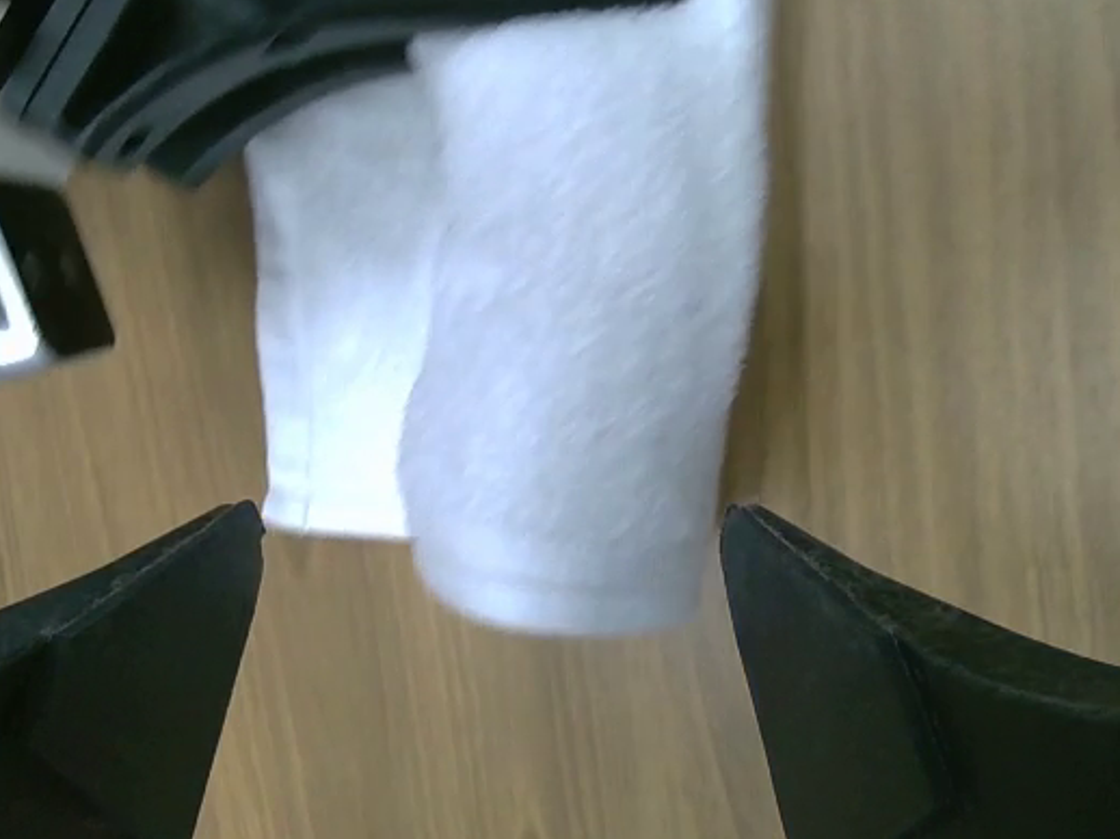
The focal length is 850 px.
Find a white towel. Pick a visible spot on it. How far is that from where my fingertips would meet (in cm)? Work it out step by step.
Where the fingertips would meet: pixel (489, 519), depth ≈ 14.9 cm
White towel: pixel (509, 232), depth ≈ 17.3 cm
Ahead = object depth - fingertip depth = 17.3 - 14.9 = 2.4 cm
Right of the fingertips ≈ 0.3 cm
Down from the fingertips ≈ -5.6 cm
Distance = sqrt(ahead^2 + right^2 + down^2) = sqrt(2.4^2 + 0.3^2 + (-5.6)^2) = 6.1 cm
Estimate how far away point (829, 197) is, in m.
0.194
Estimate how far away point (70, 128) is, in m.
0.146
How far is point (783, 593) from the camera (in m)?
0.119
